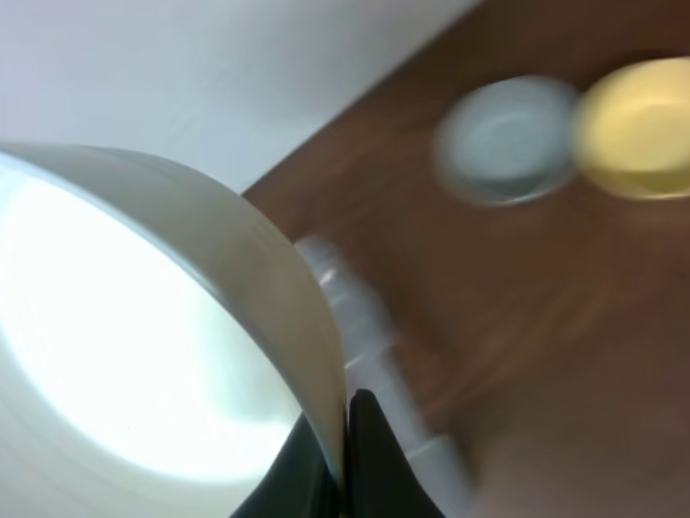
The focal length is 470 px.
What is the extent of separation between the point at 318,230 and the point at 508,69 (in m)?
0.27

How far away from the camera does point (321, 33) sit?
0.42m

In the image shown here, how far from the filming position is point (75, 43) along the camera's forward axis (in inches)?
13.46

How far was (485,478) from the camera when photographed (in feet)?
1.39

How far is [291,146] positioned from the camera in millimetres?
549

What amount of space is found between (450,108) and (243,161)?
23.7 cm

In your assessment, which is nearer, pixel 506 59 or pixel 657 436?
pixel 657 436

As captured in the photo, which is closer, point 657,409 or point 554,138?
point 657,409

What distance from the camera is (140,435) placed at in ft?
0.47

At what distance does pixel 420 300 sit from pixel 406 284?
23 mm

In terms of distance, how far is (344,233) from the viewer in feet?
1.75

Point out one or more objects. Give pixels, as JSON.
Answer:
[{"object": "white bowl", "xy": [98, 317]}]

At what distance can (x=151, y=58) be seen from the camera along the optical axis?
369mm

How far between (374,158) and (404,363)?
0.23 meters

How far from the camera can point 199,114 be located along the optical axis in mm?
440

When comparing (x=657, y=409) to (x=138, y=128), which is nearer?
(x=657, y=409)

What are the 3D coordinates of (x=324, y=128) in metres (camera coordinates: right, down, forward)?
(-0.025, -0.158, 0.567)

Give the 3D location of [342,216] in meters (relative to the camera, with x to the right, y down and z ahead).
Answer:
(-0.003, -0.049, 0.537)
